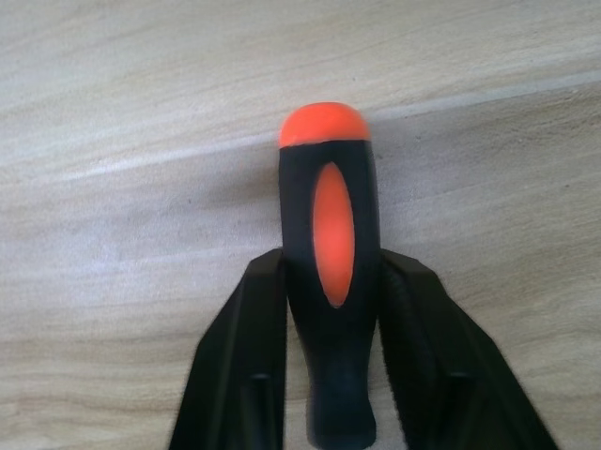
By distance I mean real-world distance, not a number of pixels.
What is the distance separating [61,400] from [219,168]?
0.326 feet

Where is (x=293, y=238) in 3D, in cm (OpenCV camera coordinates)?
(-0.2, 0.3, 8.8)

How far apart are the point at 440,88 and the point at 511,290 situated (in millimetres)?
64

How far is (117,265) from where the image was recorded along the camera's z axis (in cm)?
12.3

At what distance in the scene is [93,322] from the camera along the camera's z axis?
12.5 centimetres

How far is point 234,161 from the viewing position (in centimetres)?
11.7

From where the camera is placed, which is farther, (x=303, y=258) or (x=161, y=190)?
(x=161, y=190)

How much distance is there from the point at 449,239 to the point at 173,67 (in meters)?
0.102

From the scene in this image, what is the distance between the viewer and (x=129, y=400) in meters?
0.126

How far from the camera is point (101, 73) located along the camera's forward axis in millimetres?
120

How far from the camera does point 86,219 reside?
0.404 feet

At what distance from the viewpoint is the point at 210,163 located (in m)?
0.117

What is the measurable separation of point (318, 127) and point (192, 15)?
66 mm

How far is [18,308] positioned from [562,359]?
0.585 feet

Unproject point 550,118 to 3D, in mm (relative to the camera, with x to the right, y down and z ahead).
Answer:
(73, -32, 108)

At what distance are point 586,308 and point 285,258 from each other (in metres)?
0.092

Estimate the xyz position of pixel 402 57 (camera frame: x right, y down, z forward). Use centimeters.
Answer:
(3.0, -5.1, 11.1)

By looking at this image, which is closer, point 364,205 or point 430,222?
point 364,205

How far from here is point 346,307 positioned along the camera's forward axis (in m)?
0.085

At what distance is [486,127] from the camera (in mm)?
109

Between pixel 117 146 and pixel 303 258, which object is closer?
pixel 303 258
